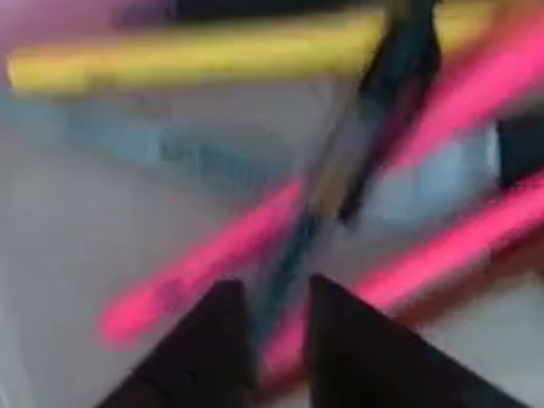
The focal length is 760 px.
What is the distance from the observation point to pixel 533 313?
180 mm

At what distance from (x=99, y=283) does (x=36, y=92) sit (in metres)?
0.046

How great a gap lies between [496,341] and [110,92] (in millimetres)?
104

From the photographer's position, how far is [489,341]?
18.0 centimetres

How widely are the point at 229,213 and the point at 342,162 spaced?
0.096ft

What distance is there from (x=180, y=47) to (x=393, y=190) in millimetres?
53

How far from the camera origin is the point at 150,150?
169 millimetres

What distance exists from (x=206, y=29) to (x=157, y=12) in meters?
0.019

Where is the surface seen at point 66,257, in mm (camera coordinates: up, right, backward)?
(-12, -48, -172)

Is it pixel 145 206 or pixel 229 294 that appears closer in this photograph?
pixel 229 294

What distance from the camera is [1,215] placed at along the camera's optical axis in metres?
0.170

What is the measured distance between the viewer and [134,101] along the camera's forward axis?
0.167m

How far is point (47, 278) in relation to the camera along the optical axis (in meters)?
0.172

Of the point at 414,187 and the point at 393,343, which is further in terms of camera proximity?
the point at 414,187

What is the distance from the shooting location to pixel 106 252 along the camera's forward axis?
17.2 centimetres

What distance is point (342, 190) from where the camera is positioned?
0.156 metres

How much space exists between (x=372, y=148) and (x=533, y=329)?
0.202 feet

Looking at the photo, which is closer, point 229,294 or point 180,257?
point 229,294

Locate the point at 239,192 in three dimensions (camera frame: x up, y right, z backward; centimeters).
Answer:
(0.3, -0.8, -16.8)

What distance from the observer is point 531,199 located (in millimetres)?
160

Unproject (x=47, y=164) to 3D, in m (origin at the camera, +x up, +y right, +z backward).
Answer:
(0.009, -0.052, -0.170)
